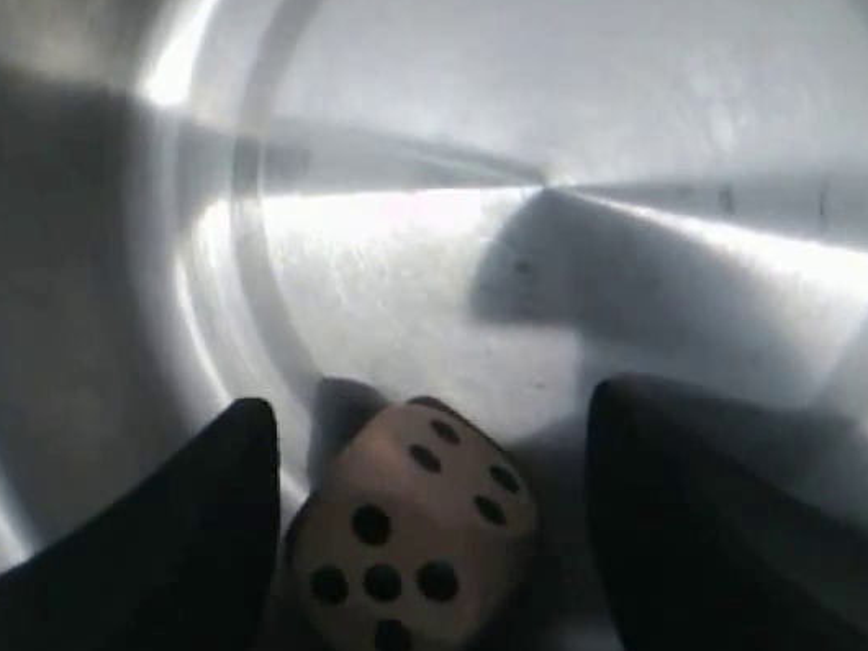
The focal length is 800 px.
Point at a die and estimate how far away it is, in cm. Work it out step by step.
Pixel: (413, 538)
Endpoints: (328, 472), (493, 614)
Size in the image = √((493 − 328)² + (614 − 472)²) = 218 px
Real size ≈ 2.9 cm
Distance = focal length × real size ÷ size in the image = 800 × 2.9 ÷ 218 = 10.6 cm
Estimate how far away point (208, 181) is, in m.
0.148
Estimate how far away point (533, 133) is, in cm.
13.5
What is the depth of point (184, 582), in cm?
7.7
